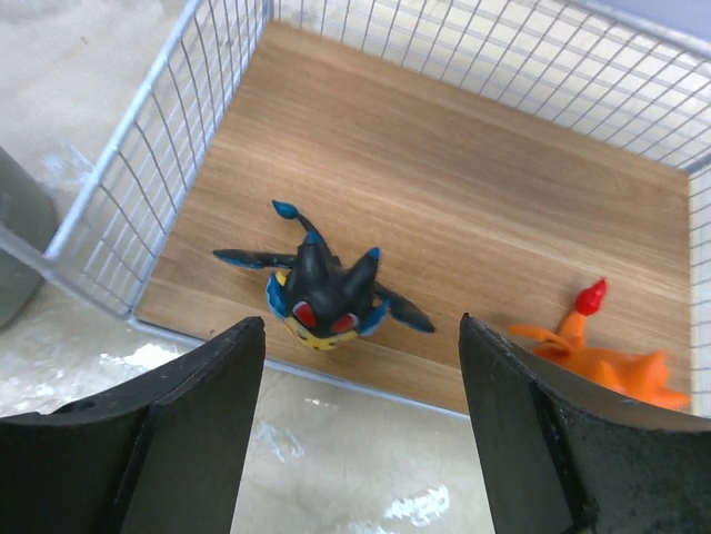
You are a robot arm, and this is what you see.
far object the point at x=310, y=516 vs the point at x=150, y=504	the point at x=310, y=516
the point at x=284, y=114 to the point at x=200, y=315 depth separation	4.1 centimetres
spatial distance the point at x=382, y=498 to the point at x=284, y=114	20.3 centimetres
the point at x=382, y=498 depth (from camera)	20.3 centimetres
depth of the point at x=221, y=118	23.2 centimetres
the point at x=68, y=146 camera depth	22.3 centimetres
